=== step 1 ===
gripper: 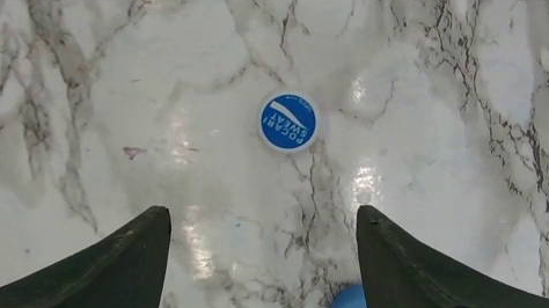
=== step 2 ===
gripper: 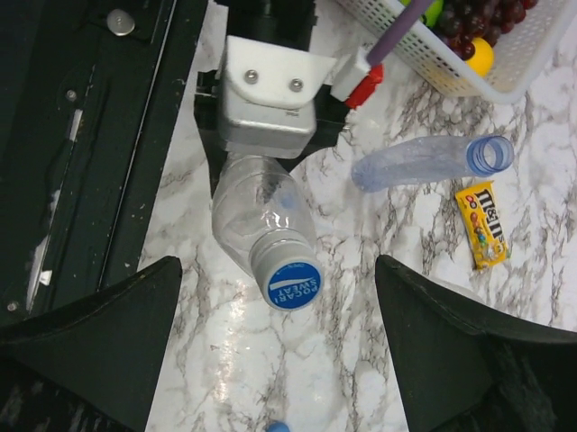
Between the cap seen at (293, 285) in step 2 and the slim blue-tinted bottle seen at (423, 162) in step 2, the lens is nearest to the cap.
